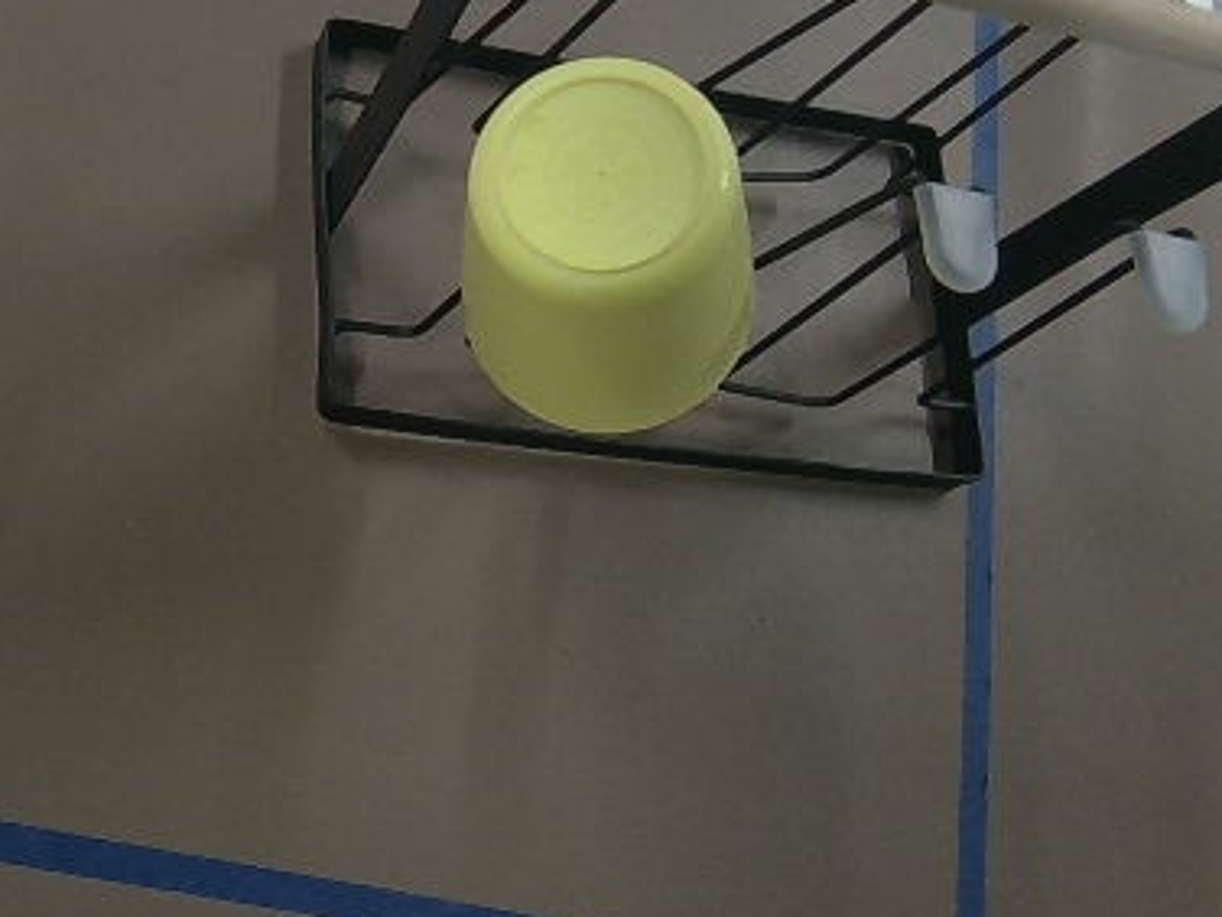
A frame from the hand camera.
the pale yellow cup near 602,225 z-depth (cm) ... 32
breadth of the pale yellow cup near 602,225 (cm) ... 6
